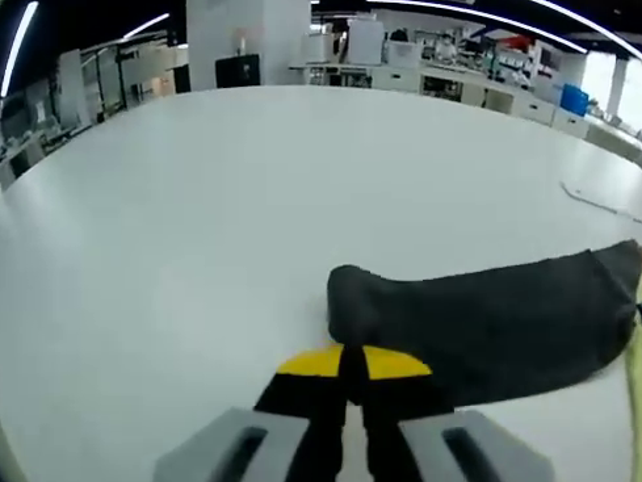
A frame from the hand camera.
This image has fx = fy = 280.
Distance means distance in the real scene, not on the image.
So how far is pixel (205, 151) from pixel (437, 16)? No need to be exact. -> 6586 mm
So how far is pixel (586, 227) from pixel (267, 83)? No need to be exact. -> 2649 mm
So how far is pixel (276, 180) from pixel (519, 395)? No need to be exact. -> 343 mm
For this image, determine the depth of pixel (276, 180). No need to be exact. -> 353 mm
